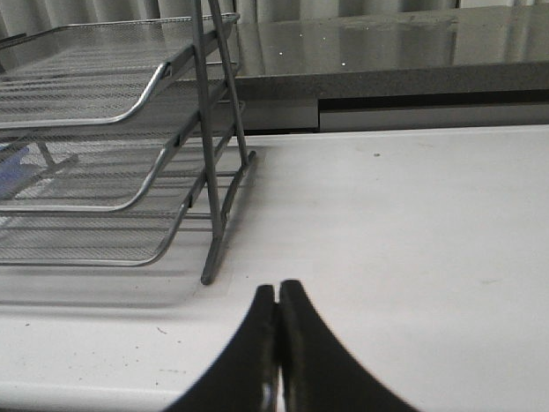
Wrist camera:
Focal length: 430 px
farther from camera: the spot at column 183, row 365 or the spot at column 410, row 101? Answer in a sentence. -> Comparing the spot at column 183, row 365 with the spot at column 410, row 101, the object at greater depth is the spot at column 410, row 101.
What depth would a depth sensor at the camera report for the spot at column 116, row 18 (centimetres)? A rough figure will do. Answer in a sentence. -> The depth at the spot at column 116, row 18 is 121 cm.
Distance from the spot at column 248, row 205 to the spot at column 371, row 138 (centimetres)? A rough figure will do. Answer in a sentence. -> In the real scene, the spot at column 371, row 138 and the spot at column 248, row 205 are separated by 25 cm, point to point.
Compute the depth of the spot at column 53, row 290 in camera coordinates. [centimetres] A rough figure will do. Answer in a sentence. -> From the look of it, the spot at column 53, row 290 is 41 cm from the camera.
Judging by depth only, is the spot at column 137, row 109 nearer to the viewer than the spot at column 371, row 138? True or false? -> True
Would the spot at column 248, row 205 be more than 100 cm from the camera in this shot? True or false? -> False
